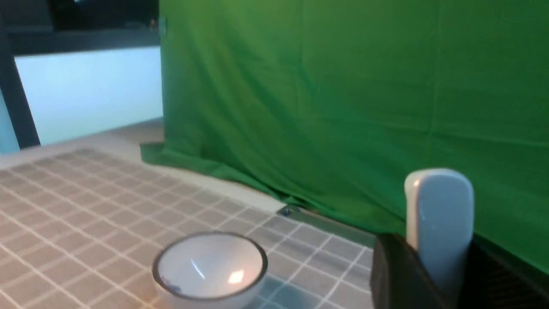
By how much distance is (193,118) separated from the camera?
0.713m

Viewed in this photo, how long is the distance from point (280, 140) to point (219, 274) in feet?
0.846

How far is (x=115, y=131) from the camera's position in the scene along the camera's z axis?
92.1 centimetres

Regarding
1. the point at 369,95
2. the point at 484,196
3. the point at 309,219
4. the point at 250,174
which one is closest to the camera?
the point at 484,196

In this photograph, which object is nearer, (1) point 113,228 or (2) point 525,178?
(2) point 525,178

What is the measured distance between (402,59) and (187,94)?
1.284ft

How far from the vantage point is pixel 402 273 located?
0.297 feet

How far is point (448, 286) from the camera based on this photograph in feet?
0.344

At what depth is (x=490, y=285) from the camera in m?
0.088

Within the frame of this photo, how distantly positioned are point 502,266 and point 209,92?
630 mm

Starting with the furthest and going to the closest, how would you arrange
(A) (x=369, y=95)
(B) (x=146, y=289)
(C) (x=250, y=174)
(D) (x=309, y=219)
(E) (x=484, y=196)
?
1. (C) (x=250, y=174)
2. (D) (x=309, y=219)
3. (A) (x=369, y=95)
4. (E) (x=484, y=196)
5. (B) (x=146, y=289)

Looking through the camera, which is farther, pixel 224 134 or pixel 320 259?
pixel 224 134

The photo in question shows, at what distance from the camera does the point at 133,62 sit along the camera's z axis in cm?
147.8

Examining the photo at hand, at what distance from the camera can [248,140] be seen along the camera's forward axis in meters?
0.653

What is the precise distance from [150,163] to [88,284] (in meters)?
0.345

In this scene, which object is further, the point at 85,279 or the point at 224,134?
the point at 224,134

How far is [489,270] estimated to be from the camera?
0.091 metres

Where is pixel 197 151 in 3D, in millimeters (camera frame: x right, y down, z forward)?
(-158, -18, 724)

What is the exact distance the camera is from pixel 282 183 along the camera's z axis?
63.1cm

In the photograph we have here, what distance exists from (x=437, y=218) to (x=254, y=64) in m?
0.539

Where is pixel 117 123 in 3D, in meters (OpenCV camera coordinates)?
(-0.615, -0.143, 1.457)

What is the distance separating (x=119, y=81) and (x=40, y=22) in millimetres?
311

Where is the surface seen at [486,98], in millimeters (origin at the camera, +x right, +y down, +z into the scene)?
(231, -71, 443)
